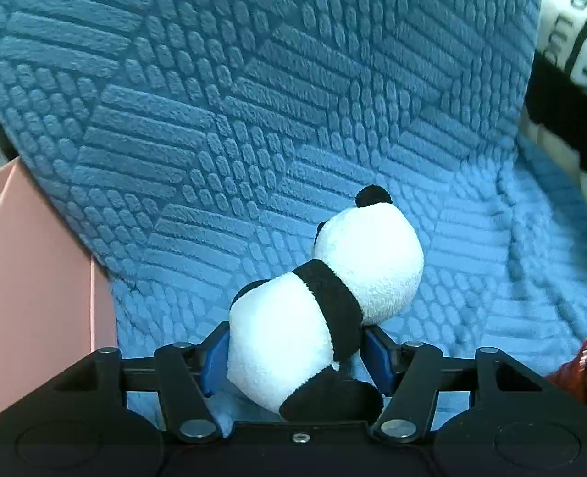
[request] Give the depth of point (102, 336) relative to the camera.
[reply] about 0.193 m
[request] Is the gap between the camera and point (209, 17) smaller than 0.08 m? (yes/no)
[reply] no
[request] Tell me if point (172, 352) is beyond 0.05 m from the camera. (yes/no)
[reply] yes
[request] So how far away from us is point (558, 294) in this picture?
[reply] about 0.182 m
